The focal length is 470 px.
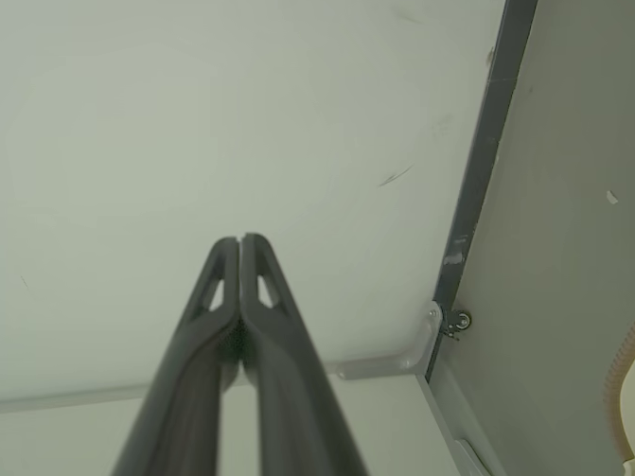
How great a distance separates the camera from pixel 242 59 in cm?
62.0

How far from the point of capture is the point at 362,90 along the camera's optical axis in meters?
0.698

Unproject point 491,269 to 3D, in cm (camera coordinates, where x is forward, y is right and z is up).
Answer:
(89.6, 29.5, -5.4)

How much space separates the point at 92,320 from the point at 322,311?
45.6cm

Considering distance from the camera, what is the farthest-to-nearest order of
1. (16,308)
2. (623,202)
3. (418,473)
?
(418,473), (16,308), (623,202)

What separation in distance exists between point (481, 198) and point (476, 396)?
1.313 ft

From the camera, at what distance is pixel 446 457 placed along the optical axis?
3.094ft

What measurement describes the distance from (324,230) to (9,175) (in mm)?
519

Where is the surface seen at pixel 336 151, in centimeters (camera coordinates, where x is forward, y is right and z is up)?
(75.1, 2.8, 13.3)

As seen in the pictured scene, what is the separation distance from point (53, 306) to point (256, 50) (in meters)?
0.579

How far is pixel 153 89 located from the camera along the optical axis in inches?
24.00

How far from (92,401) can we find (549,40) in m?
1.025

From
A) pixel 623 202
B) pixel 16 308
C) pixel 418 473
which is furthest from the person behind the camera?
pixel 418 473

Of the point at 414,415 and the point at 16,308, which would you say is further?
the point at 414,415

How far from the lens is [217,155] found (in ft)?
2.292

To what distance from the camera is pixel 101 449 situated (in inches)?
34.10

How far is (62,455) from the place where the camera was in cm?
84.3

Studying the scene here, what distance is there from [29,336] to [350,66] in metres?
0.754

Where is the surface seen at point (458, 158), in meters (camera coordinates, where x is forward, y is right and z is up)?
(0.821, 0.222, 0.128)

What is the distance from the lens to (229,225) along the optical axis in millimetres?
783

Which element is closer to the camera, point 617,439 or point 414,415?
point 617,439

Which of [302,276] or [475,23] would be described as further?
[302,276]

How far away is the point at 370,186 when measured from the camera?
813mm
